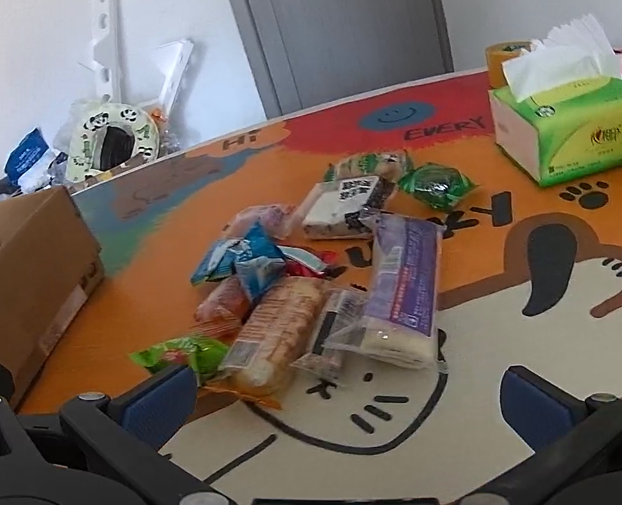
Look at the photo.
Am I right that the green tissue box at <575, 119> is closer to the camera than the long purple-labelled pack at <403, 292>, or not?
No.
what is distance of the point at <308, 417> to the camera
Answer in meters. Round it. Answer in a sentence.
The estimated depth of the point at <308, 417> from the camera is 0.24m.
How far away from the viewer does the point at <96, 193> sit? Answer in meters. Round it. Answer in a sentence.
The point at <96, 193> appears at a camera distance of 0.66m.
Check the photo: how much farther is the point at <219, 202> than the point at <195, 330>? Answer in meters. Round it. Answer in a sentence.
The range offset of the point at <219, 202> beyond the point at <195, 330> is 0.17m.
